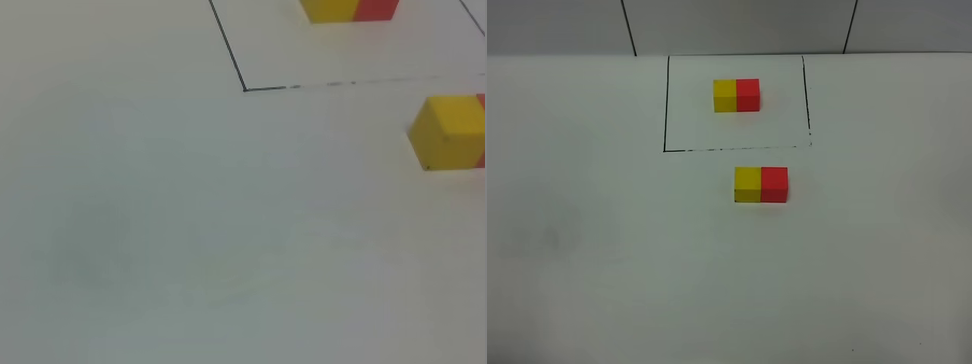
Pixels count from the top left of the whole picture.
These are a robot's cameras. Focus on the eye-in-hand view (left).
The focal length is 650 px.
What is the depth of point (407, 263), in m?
0.419
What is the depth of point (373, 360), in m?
0.374
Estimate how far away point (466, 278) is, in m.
0.414
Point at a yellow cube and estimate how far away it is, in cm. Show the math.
Location: (454, 133)
Edge pixels: (451, 95), (455, 169)
Size in the image = sqrt((455 - 451)^2 + (169 - 95)^2) = 74 px
Actual size ≈ 5.2 cm
Distance from the camera = focal length * actual size / size in the image = 650 * 5.2 / 74 = 45.7 cm
